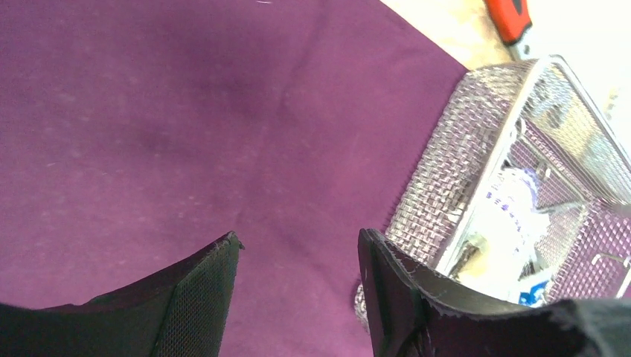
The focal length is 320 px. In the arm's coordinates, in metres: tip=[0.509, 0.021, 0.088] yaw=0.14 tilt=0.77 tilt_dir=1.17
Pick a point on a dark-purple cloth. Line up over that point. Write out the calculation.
Dark-purple cloth: pixel (209, 117)
Spot straight below the gripper: (259, 199)
Error right in the picture ≈ -0.029 m
Error up in the picture ≈ 0.053 m
Picture right, in the arm's axes = (cos(yaw), sin(yaw)) = (cos(0.14), sin(0.14)) = (0.990, 0.140)
Picture up, in the arm's axes = (-sin(yaw), cos(yaw)) = (-0.140, 0.990)
Move = error right * picture right + error up * picture up = -0.029 * (0.990, 0.140) + 0.053 * (-0.140, 0.990) = (-0.036, 0.048) m
Goal = tip + move = (0.509, 0.021) + (-0.036, 0.048) = (0.473, 0.069) m
Distance to move = sqrt((-0.036)^2 + 0.048^2) = 0.060 m
Lined up before moving (within 0.02 m)? 0.060 >= 0.02, so no
